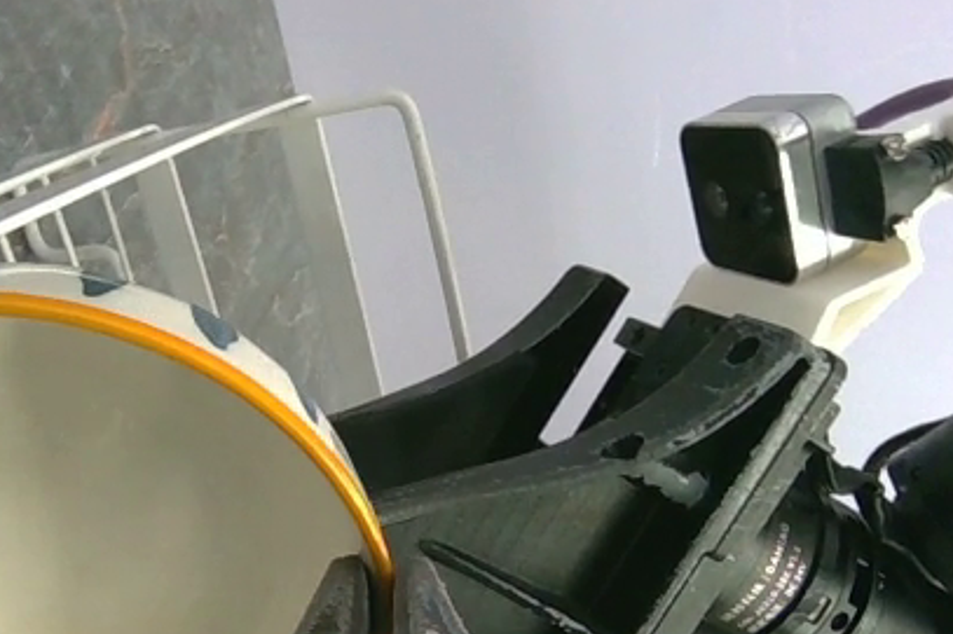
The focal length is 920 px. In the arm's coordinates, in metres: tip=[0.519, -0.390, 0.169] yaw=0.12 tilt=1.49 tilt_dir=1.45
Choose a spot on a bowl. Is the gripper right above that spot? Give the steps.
Bowl: at (3, 508)
Spot straight below the gripper: (7, 605)
Offset right in the picture: about -0.011 m
Offset up in the picture: about 0.014 m
Picture right, in the arm's axes = (cos(yaw), sin(yaw)) = (cos(0.12), sin(0.12)) = (0.993, 0.120)
Picture up, in the arm's axes = (-sin(yaw), cos(yaw)) = (-0.120, 0.993)
Move = offset right * picture right + offset up * picture up = -0.011 * (0.993, 0.120) + 0.014 * (-0.120, 0.993) = (-0.013, 0.013) m
Goal = tip + move = (0.519, -0.390) + (-0.013, 0.013) = (0.506, -0.377) m
Length of the move = sqrt((-0.013)^2 + 0.013^2) = 0.018 m
Lined up (within 0.02 m)? 0.018 < 0.02, so yes
